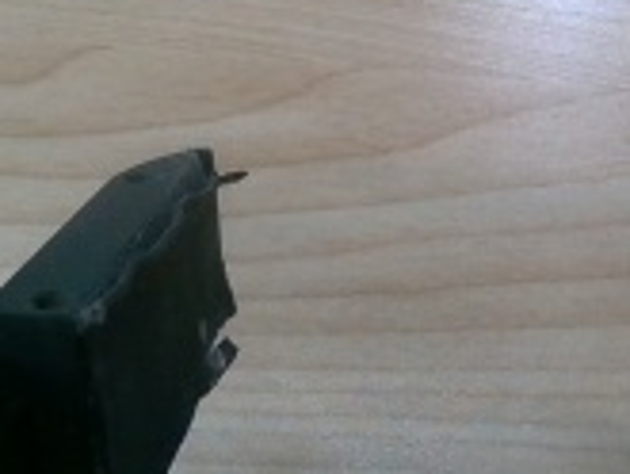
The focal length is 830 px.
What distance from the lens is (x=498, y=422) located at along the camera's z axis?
0.403 feet

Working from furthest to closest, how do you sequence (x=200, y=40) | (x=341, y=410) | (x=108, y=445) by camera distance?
(x=200, y=40) → (x=341, y=410) → (x=108, y=445)

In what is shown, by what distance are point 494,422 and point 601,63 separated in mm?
83

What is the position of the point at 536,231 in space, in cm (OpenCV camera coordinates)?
(3.9, -0.1, 14.2)

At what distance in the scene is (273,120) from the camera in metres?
0.163

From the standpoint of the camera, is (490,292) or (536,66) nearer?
(490,292)

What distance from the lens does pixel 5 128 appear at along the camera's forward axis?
6.53 inches

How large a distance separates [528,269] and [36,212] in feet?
0.281

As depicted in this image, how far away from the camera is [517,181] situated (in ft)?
0.489

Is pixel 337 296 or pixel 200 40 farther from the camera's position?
pixel 200 40

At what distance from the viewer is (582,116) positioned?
0.516 ft

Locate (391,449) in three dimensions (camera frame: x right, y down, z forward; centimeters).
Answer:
(1.1, 3.0, 12.2)

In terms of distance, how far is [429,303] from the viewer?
13.6 centimetres

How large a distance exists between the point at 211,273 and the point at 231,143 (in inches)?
2.70

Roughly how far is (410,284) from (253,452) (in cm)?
3.6

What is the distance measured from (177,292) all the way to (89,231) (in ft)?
0.034

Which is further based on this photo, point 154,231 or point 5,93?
point 5,93

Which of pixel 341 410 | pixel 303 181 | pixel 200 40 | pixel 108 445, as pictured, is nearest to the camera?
pixel 108 445

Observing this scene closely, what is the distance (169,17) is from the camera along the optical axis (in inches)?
7.19

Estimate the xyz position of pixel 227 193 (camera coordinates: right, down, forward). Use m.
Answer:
(-0.015, -0.008, 0.153)

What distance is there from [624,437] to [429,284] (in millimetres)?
39

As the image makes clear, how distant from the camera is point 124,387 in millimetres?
75

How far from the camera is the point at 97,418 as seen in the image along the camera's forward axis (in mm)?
71
